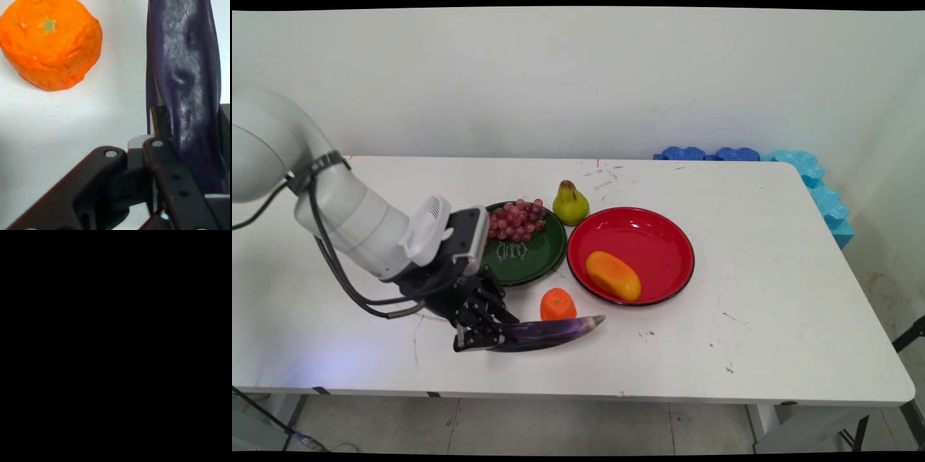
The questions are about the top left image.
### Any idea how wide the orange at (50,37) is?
That'd be about 0.063 metres.

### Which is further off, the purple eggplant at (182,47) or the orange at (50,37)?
That's the orange.

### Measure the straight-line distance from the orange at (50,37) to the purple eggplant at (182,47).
Straight line: 0.080 metres.

